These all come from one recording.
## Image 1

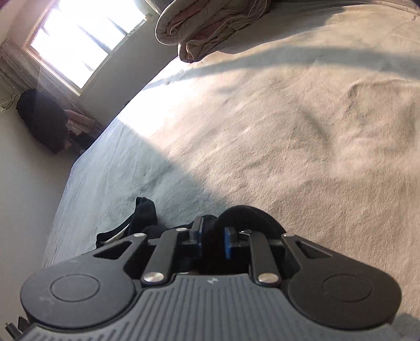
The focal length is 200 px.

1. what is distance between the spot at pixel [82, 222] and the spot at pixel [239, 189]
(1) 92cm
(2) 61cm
(2)
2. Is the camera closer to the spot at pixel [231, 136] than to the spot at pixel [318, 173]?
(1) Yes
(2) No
(2)
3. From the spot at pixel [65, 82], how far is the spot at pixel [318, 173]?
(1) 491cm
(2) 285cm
(2)
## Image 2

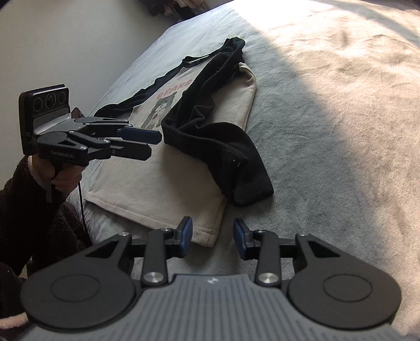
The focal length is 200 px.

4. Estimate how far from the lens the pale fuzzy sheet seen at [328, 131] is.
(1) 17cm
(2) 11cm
(1)
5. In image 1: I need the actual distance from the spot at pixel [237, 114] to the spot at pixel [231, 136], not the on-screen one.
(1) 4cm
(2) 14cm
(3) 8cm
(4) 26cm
(1)
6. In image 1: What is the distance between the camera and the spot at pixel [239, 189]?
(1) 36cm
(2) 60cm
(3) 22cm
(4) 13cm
(3)
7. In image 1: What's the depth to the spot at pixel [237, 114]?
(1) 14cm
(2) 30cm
(2)
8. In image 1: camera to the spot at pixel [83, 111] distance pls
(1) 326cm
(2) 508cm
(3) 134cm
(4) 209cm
(4)
